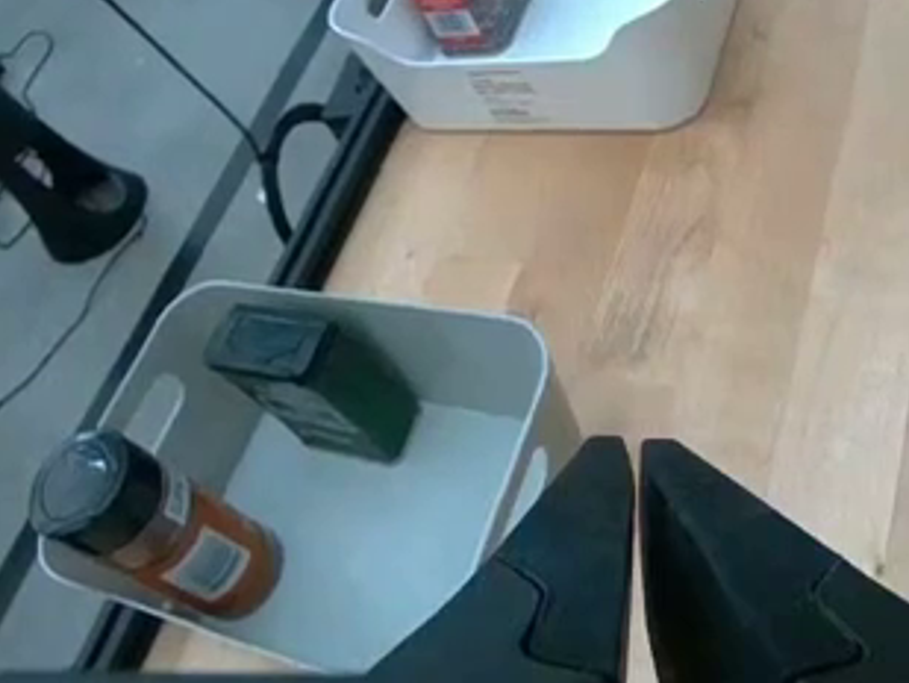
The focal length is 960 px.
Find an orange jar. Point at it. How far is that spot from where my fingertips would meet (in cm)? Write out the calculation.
Where the fingertips would meet: pixel (628, 497), depth ~ 11.0 cm
Orange jar: pixel (116, 507), depth ~ 34.3 cm
Ahead = object depth - fingertip depth = 34.3 - 11.0 = 23.3 cm
Right of the fingertips ~ -16.3 cm
Down from the fingertips ~ 4.5 cm
Distance = sqrt(ahead**2 + right**2 + down**2) = sqrt(23.3**2 + (-16.3)**2 + 4.5**2) = 28.8 cm
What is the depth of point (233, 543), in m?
0.39
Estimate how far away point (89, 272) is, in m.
1.98
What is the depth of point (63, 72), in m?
2.46
